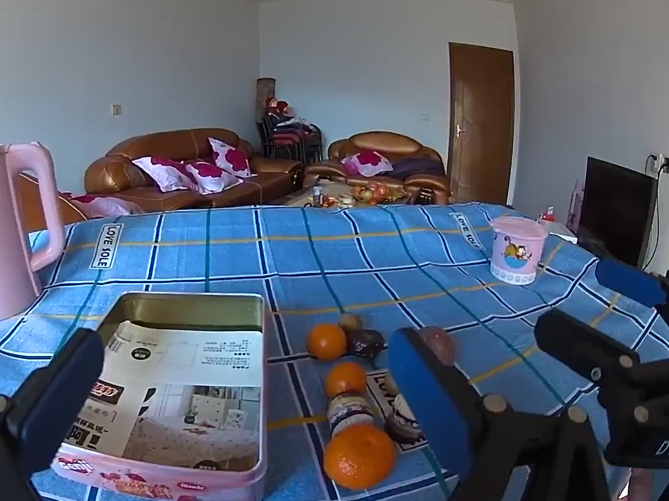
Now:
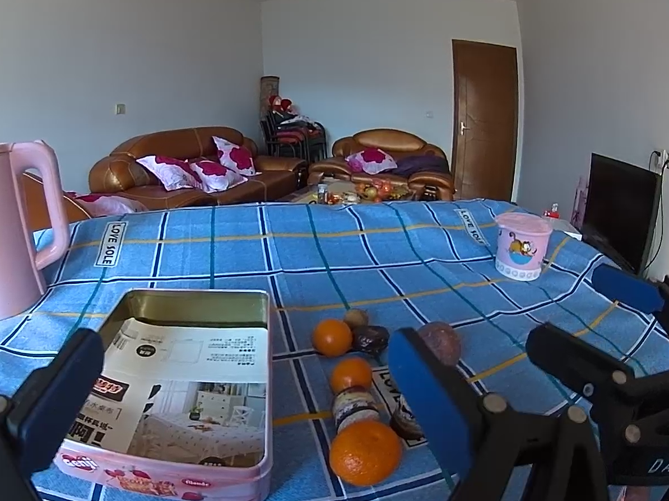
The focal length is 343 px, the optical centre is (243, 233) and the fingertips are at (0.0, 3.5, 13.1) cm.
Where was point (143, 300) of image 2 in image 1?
[138, 303]
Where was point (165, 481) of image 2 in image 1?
[160, 484]
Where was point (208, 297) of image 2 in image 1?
[203, 300]
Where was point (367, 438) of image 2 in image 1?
[361, 442]
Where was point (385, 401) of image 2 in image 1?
[379, 405]
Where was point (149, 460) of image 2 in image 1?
[145, 463]
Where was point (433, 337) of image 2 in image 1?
[429, 341]
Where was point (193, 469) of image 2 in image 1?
[188, 473]
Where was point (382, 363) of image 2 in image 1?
[377, 366]
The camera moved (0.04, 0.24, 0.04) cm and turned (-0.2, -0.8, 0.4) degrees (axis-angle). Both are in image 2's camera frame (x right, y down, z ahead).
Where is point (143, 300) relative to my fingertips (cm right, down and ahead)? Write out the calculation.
In image 1: (138, 303)
Lens distortion: small
Without the rotation = (138, 303) rotated by (0.2, 0.8, -0.4) degrees = (144, 302)
Disparity in y = 302 - 300 = 2 px, too small to triangulate
Depth ≈ 34.9 cm
Right of the camera ≈ -10.6 cm
Down from the camera ≈ 7.2 cm
Offset = (right, down, depth) - fingertips = (-10.6, 7.2, 34.9) - (0.0, 3.5, 13.1) = (-10.6, 3.7, 21.8) cm
Would the fingertips close on that exact spot? no
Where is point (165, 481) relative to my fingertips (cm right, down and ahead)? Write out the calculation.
In image 1: (160, 484)
Lens distortion: too large to triangulate
Depth ≈ 15.4 cm
Right of the camera ≈ -4.5 cm
Down from the camera ≈ 14.2 cm
Offset = (right, down, depth) - fingertips = (-4.5, 14.2, 15.4) - (0.0, 3.5, 13.1) = (-4.5, 10.7, 2.3) cm
Would the fingertips close on that exact spot? no
